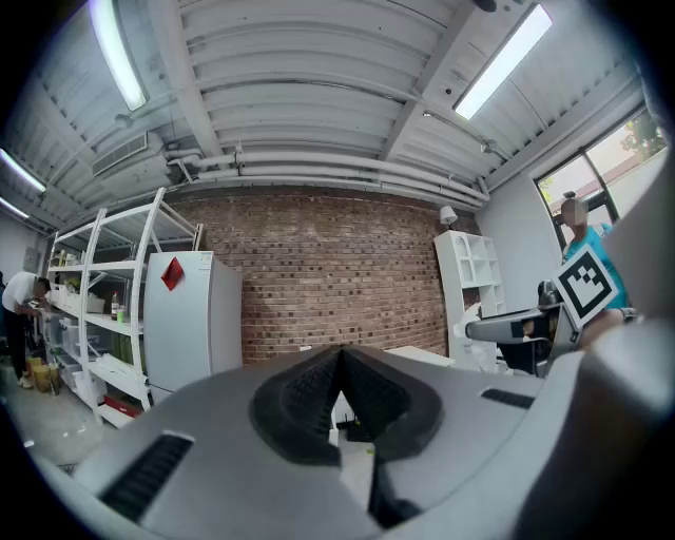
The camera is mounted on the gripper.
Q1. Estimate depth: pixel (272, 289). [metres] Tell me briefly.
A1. About 1.34 m.

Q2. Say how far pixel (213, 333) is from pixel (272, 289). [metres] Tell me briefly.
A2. Roughly 0.65 m in a straight line.

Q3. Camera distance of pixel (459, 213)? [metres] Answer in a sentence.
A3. It's roughly 2.12 m from the lens.

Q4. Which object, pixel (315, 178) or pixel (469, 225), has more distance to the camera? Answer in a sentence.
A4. Pixel (469, 225) is farther.

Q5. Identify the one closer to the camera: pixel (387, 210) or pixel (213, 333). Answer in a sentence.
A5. Pretty sure it's pixel (213, 333).

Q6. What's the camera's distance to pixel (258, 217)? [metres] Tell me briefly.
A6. Approximately 1.46 m.

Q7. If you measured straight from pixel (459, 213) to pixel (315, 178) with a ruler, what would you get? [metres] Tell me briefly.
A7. Roughly 2.27 m.

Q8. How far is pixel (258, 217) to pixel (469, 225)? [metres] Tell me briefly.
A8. About 3.04 m, straight-line.

